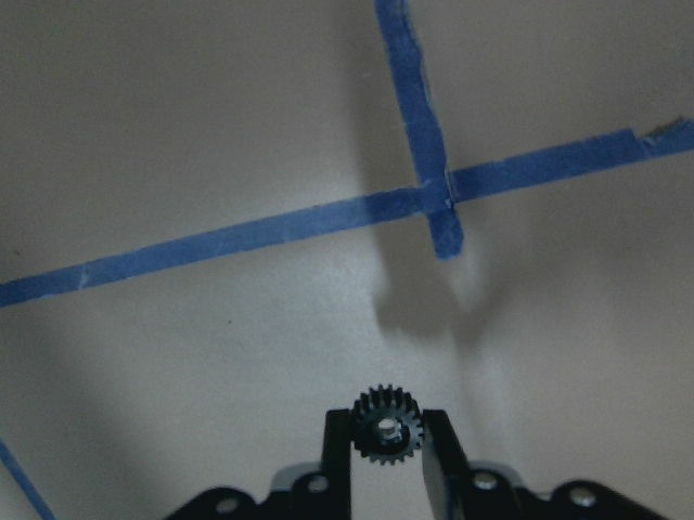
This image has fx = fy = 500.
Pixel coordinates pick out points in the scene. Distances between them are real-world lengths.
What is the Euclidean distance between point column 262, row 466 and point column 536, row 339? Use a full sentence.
Measured in 3D, the distance from point column 262, row 466 to point column 536, row 339 is 12.9 cm.

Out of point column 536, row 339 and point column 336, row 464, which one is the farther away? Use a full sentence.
Of the pair point column 536, row 339 and point column 336, row 464, the one farther out is point column 536, row 339.

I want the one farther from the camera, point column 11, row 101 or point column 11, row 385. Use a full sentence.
Between point column 11, row 101 and point column 11, row 385, the one lying at greater depth is point column 11, row 385.

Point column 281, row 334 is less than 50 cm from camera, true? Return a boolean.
True

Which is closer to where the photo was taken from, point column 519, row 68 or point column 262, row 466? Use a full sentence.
Between point column 519, row 68 and point column 262, row 466, the one more in the foreground is point column 519, row 68.

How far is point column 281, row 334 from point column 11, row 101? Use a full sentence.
In the real scene, point column 281, row 334 and point column 11, row 101 are separated by 12.3 cm, point to point.

